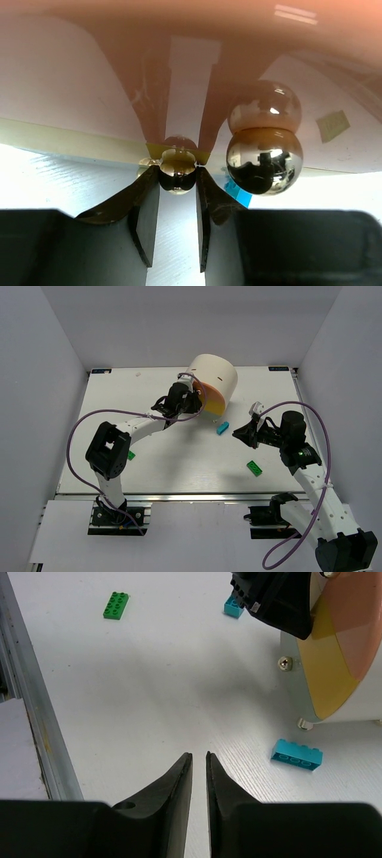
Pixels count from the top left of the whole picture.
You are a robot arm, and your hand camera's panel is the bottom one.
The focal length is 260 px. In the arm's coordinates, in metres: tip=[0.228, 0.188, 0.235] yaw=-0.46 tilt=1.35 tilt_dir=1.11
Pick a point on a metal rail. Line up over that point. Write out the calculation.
Metal rail: pixel (51, 721)
Going straight down, the gripper lands at: (203, 816)
Offset right in the picture ≈ -0.246 m
Offset up in the picture ≈ 0.140 m
Picture right, in the arm's axes = (cos(yaw), sin(yaw)) = (cos(-0.46), sin(-0.46)) = (0.896, -0.444)
Picture up, in the arm's axes = (-sin(yaw), cos(yaw)) = (0.444, 0.896)
Move = offset right * picture right + offset up * picture up = -0.246 * (0.896, -0.444) + 0.140 * (0.444, 0.896) = (-0.158, 0.235) m
Goal = tip + move = (0.228, 0.188) + (-0.158, 0.235) = (0.070, 0.423) m
Length of the move = sqrt((-0.158)^2 + 0.235^2) = 0.283 m
Lined up already (within 0.02 m)? 0.283 >= 0.02, so no
